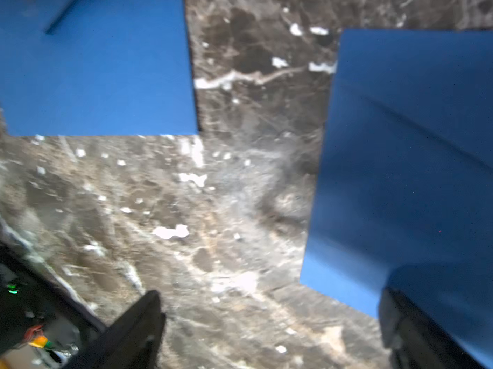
<question>the move, not forward, that aims the claw at the stickered blue envelope seen at (x=464, y=167)? Measure in centimeters.</question>
<answer>right 6.7 cm, then up 5.1 cm</answer>
<question>how far away is the stickered blue envelope seen at (x=464, y=167) from the camera in this shot
Measure in centimeters.</question>
<answer>approx. 8.2 cm</answer>
